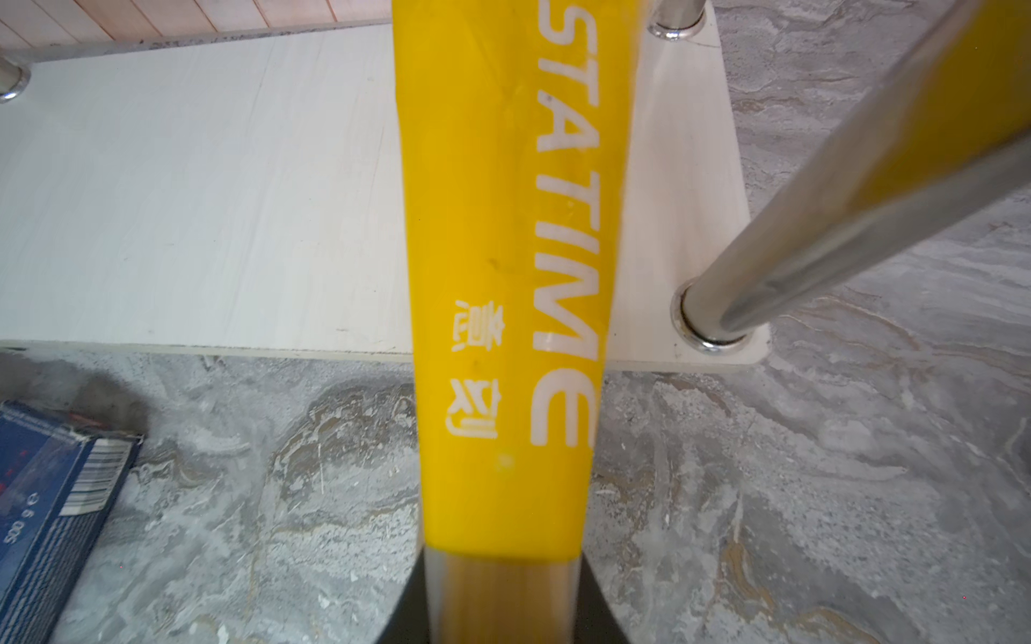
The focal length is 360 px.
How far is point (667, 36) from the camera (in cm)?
19.3
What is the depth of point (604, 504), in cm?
19.2
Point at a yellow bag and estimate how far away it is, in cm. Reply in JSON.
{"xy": [502, 278], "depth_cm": 7.0}
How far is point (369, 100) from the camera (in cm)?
21.0
